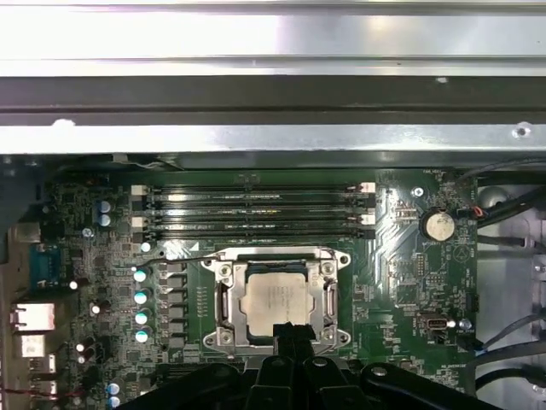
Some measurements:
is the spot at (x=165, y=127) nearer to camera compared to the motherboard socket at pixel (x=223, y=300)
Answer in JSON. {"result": true}
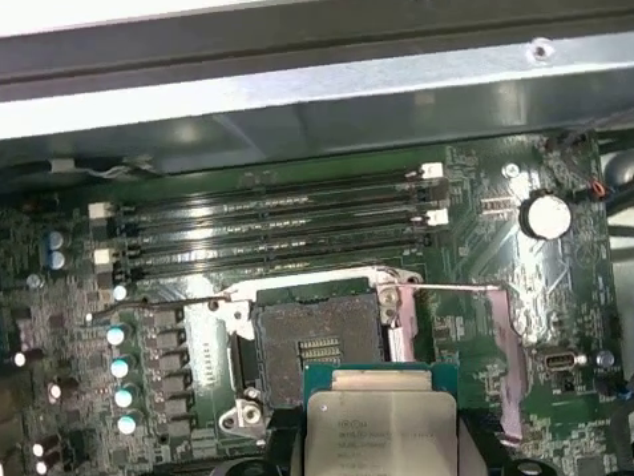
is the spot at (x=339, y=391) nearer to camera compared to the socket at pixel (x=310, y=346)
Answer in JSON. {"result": true}
